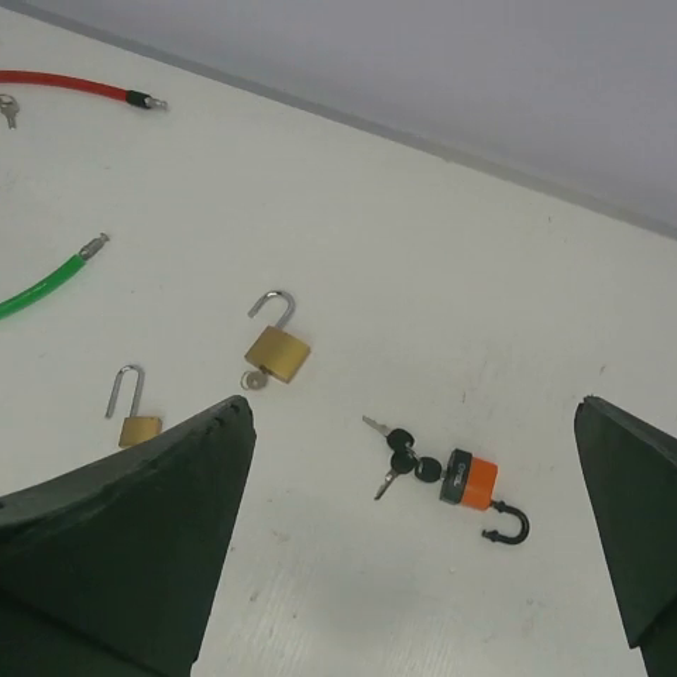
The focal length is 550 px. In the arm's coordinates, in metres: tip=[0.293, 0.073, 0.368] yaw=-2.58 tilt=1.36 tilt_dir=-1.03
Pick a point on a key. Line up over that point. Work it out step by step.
Key: at (401, 461)
Where the gripper would land: (374, 553)
Error right in the image ≈ 0.020 m
Error up in the image ≈ 0.077 m
Image right, in the arm's axes = (cos(yaw), sin(yaw)) = (cos(-2.58), sin(-2.58)) = (-0.846, -0.533)
Image up, in the arm's axes = (-sin(yaw), cos(yaw)) = (0.533, -0.846)
Move = error right · image right + error up · image up = 0.020 · (-0.846, -0.533) + 0.077 · (0.533, -0.846) = (0.024, -0.076) m
New position = tip + move = (0.293, 0.073) + (0.024, -0.076) = (0.317, -0.003) m
Distance to move = √(0.024² + (-0.076)²) = 0.080 m
Lined up already (within 0.02 m)? 0.080 ≥ 0.02, so no
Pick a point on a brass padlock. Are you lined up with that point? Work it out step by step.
Brass padlock: at (138, 429)
Where the gripper would land: (374, 553)
Error right in the image ≈ -0.209 m
Error up in the image ≈ 0.096 m
Image right, in the arm's axes = (cos(yaw), sin(yaw)) = (cos(-2.58), sin(-2.58)) = (-0.846, -0.533)
Image up, in the arm's axes = (-sin(yaw), cos(yaw)) = (0.533, -0.846)
Move = error right · image right + error up · image up = -0.209 · (-0.846, -0.533) + 0.096 · (0.533, -0.846) = (0.228, 0.030) m
New position = tip + move = (0.293, 0.073) + (0.228, 0.030) = (0.521, 0.103) m
Distance to move = √(0.228² + 0.030²) = 0.230 m
Lined up (within 0.02 m)? 0.230 ≥ 0.02, so no
